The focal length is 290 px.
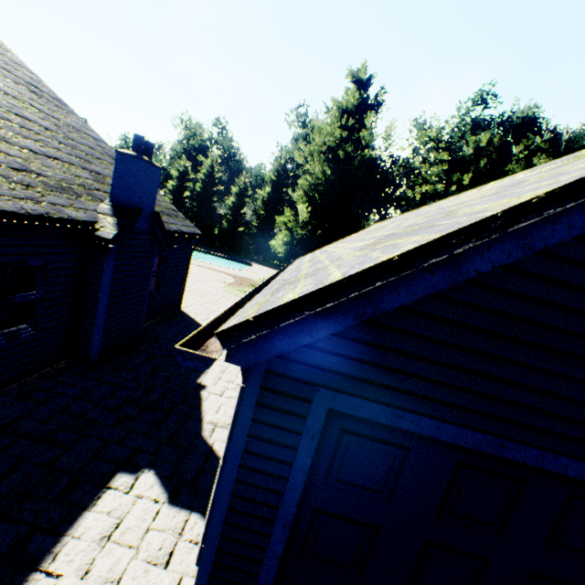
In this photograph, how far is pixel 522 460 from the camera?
2.61 meters

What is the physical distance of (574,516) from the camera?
2.72m

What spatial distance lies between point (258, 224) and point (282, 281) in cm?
4298

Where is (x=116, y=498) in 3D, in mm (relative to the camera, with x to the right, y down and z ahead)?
(-2540, 2976, 4223)

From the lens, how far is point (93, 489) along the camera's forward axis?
4266mm

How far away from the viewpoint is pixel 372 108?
109 ft

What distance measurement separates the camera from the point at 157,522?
4059mm

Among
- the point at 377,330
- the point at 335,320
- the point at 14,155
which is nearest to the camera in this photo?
the point at 335,320

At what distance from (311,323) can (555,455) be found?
2585 mm

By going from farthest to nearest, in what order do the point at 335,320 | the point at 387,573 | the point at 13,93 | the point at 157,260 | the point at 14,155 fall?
the point at 157,260 → the point at 13,93 → the point at 14,155 → the point at 387,573 → the point at 335,320

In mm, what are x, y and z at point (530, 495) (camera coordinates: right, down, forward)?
(2215, 1892, 2721)

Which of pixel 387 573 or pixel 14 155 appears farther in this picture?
pixel 14 155

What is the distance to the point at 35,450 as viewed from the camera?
4.62m

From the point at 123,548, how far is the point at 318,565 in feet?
8.19

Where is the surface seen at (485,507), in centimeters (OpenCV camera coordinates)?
(183, 204, 277)

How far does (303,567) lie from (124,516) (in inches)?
103

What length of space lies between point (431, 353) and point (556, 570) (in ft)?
8.41

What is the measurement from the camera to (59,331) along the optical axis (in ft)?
22.0

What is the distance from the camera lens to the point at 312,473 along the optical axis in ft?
9.28

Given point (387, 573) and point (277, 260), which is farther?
point (277, 260)

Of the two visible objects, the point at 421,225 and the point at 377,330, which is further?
the point at 421,225

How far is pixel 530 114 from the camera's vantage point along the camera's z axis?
1590 inches

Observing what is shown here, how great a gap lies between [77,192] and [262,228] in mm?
39103
